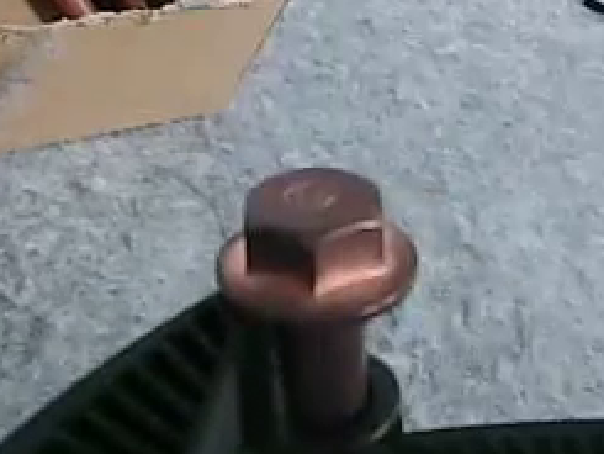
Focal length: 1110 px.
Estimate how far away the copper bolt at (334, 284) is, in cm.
10.9
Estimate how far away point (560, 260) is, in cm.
37.4
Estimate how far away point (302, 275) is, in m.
0.11
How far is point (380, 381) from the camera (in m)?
0.12
